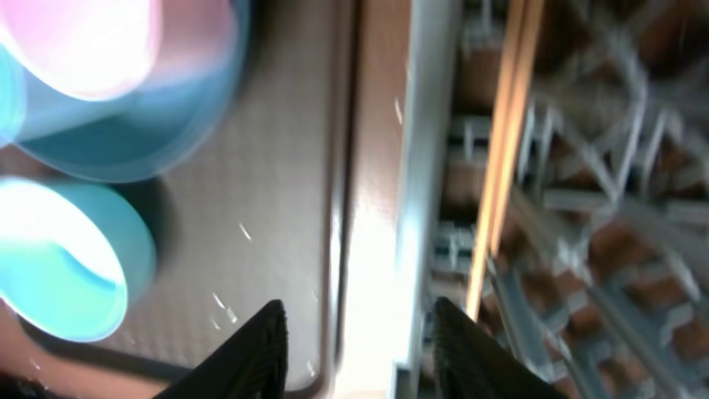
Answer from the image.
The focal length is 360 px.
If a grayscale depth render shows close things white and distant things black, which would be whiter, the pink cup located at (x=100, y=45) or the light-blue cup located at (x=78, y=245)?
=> the pink cup
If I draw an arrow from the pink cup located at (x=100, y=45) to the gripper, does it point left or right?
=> right
